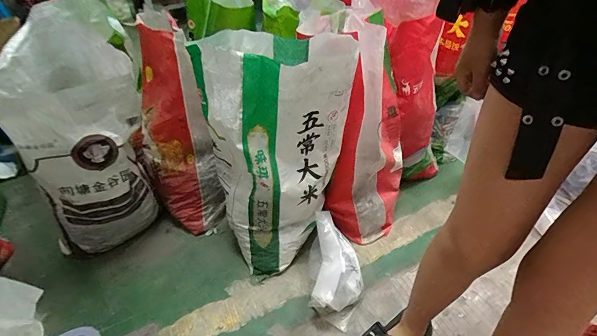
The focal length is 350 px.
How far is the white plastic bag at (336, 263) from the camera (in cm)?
91.8
